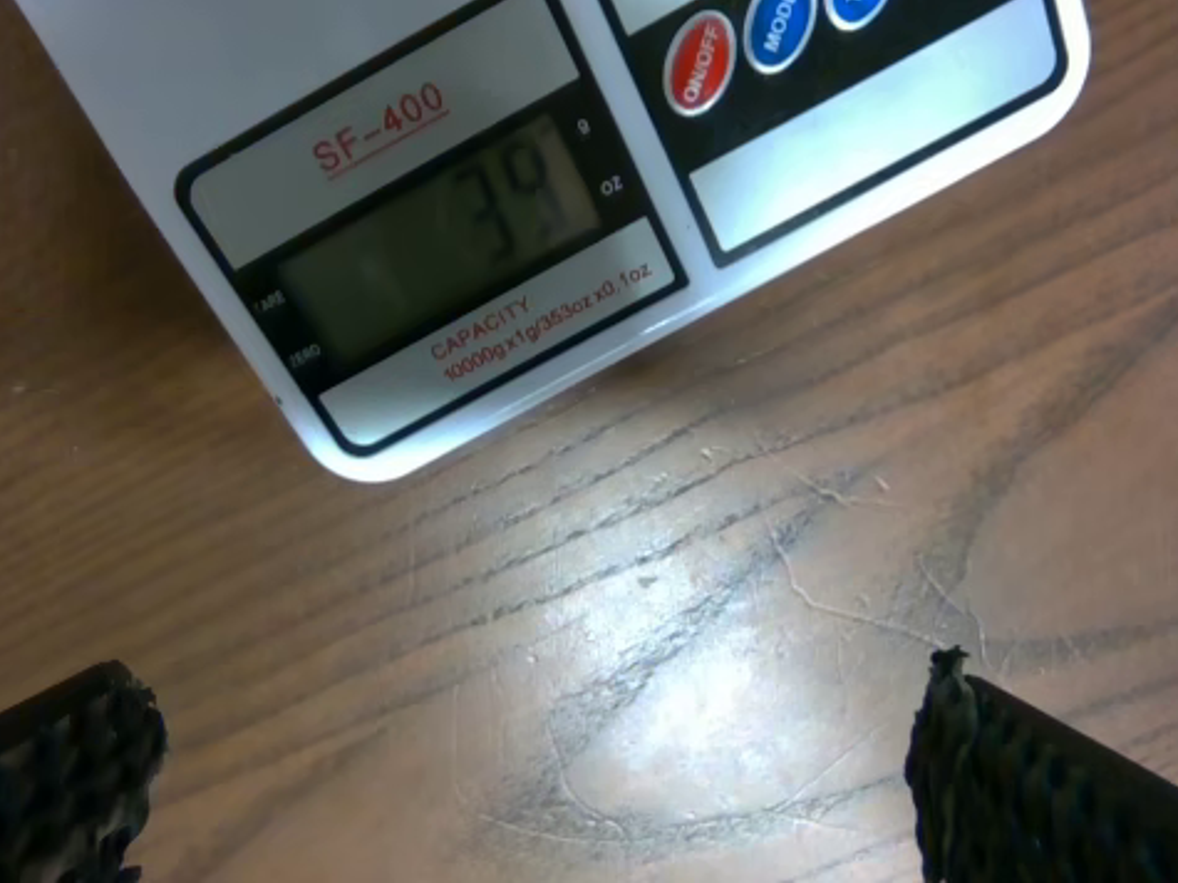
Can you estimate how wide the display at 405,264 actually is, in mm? Around 21 mm, I'd say.
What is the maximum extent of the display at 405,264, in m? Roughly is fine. Around 0.05 m, longest side.
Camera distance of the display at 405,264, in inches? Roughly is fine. Roughly 5 in.
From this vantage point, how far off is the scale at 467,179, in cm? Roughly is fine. I'd estimate 13 cm.
